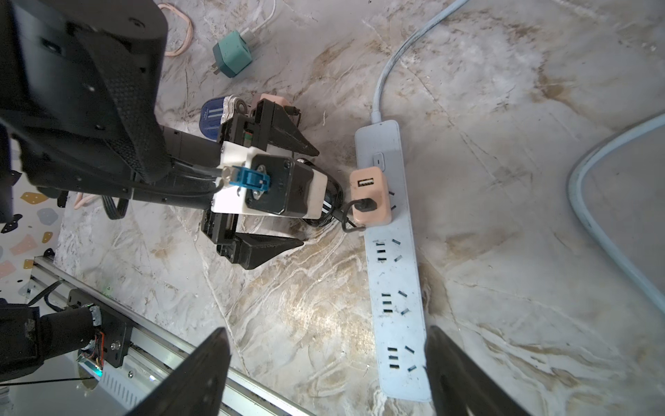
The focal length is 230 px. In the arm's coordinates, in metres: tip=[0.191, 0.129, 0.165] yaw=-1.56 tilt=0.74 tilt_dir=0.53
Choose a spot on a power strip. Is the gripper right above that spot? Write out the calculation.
Power strip: at (392, 288)
Spot straight below the gripper: (385, 291)
Gap right in the image ≈ 0.006 m
Gap up in the image ≈ 0.002 m
Image right, in the arm's axes = (cos(yaw), sin(yaw)) = (cos(-1.56), sin(-1.56)) = (0.011, -1.000)
Image up, in the arm's axes = (-sin(yaw), cos(yaw)) = (1.000, 0.011)
Move = gap right × image right + gap up × image up = 0.006 × (0.011, -1.000) + 0.002 × (1.000, 0.011) = (0.002, -0.006) m
Goal = tip + move = (0.191, 0.129) + (0.002, -0.006) = (0.193, 0.123) m
Length of the move = √(0.002² + (-0.006)²) = 0.006 m
Lined up (within 0.02 m)? 0.006 < 0.02, so yes
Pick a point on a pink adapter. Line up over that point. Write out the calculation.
Pink adapter: at (370, 194)
Spot straight below the gripper: (385, 291)
Gap right in the image ≈ 0.000 m
Gap up in the image ≈ 0.072 m
Image right, in the arm's axes = (cos(yaw), sin(yaw)) = (cos(-1.56), sin(-1.56)) = (0.011, -1.000)
Image up, in the arm's axes = (-sin(yaw), cos(yaw)) = (1.000, 0.011)
Move = gap right × image right + gap up × image up = 0.000 × (0.011, -1.000) + 0.072 × (1.000, 0.011) = (0.072, 0.001) m
Goal = tip + move = (0.191, 0.129) + (0.072, 0.001) = (0.263, 0.130) m
Length of the move = √(0.072² + 0.001²) = 0.072 m
Lined up before the move (within 0.02 m)? 0.072 ≥ 0.02, so no
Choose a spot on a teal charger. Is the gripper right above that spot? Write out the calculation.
Teal charger: at (232, 53)
Spot straight below the gripper: (385, 291)
Gap right in the image ≈ -0.201 m
Gap up in the image ≈ 0.283 m
Image right, in the arm's axes = (cos(yaw), sin(yaw)) = (cos(-1.56), sin(-1.56)) = (0.011, -1.000)
Image up, in the arm's axes = (-sin(yaw), cos(yaw)) = (1.000, 0.011)
Move = gap right × image right + gap up × image up = -0.201 × (0.011, -1.000) + 0.283 × (1.000, 0.011) = (0.281, 0.204) m
Goal = tip + move = (0.191, 0.129) + (0.281, 0.204) = (0.472, 0.333) m
Length of the move = √(0.281² + 0.204²) = 0.347 m
Lined up (within 0.02 m)? 0.347 ≥ 0.02, so no
